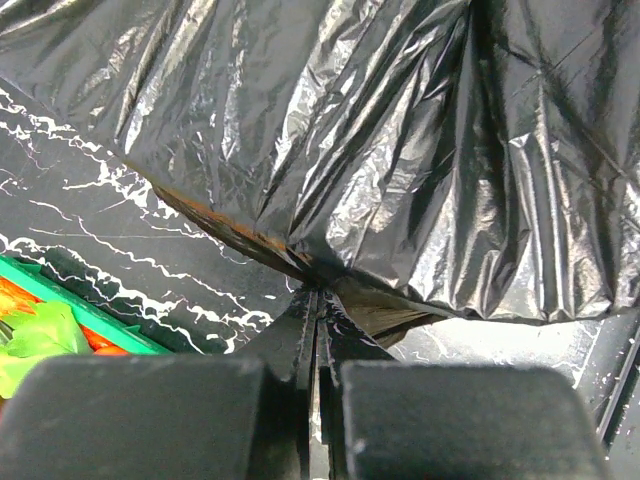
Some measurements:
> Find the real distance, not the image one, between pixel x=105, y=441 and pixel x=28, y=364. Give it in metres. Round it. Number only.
0.37
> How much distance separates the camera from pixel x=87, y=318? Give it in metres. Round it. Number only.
0.33
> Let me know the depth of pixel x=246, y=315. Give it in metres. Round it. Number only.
0.38
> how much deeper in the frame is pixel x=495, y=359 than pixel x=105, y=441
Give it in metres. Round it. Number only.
0.33
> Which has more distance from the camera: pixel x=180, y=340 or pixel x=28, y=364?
pixel x=180, y=340
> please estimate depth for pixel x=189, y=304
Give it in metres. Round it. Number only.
0.39
